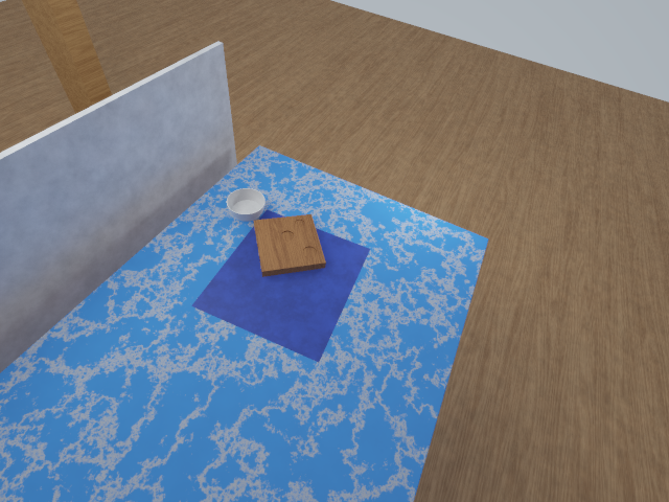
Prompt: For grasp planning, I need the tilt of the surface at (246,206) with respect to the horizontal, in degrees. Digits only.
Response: 0

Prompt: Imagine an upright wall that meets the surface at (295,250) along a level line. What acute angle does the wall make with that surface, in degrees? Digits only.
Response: 90

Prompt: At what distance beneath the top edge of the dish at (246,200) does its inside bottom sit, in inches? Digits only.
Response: 1.7

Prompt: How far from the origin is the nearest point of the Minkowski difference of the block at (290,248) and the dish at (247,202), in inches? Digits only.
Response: 0.6

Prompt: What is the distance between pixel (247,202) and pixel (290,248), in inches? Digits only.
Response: 10.7

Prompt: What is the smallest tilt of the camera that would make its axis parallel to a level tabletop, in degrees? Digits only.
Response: 51

